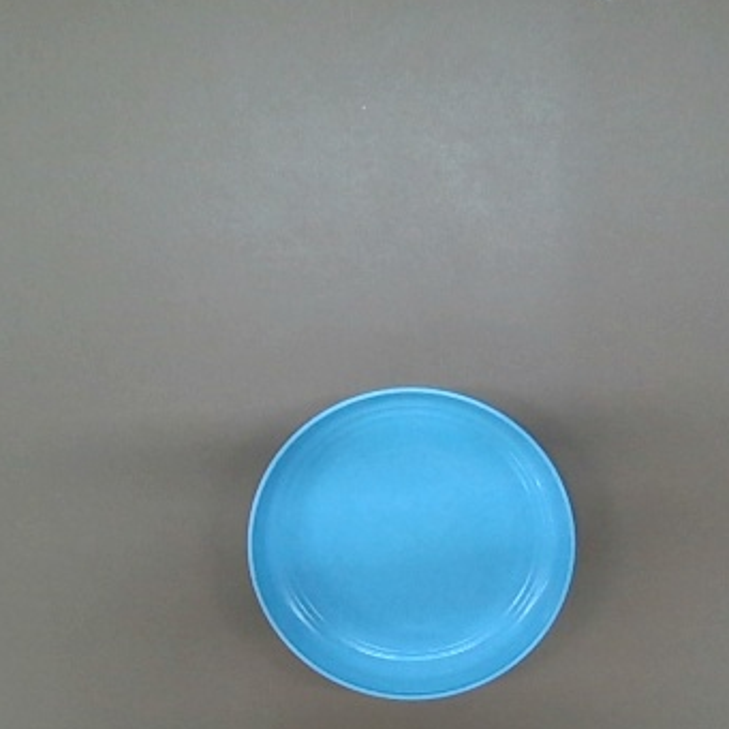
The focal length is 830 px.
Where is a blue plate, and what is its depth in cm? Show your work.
Pixel: (413, 537)
Opposite edges: (249, 544), (574, 544)
Size in the image = 574 − 249 = 325 px
Actual size ≈ 19.6 cm
Depth = focal length × actual size ÷ size in the image = 830 × 19.6 ÷ 325 = 50.1 cm
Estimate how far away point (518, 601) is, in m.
0.52
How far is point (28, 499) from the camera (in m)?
0.52
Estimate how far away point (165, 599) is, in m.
0.53
